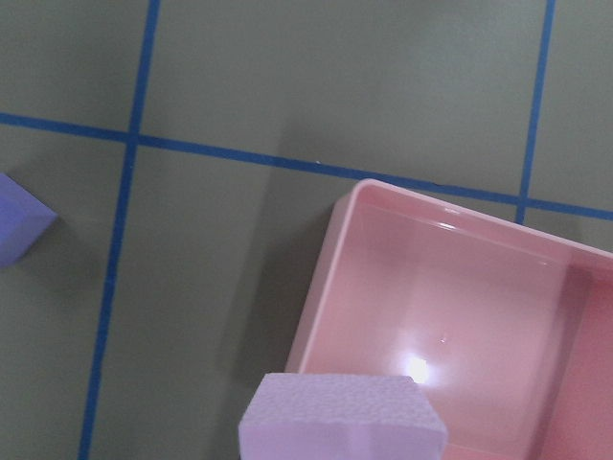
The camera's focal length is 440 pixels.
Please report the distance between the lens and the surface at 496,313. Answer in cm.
45.6
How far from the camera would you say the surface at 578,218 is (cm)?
46.7
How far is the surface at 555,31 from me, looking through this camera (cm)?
45.2
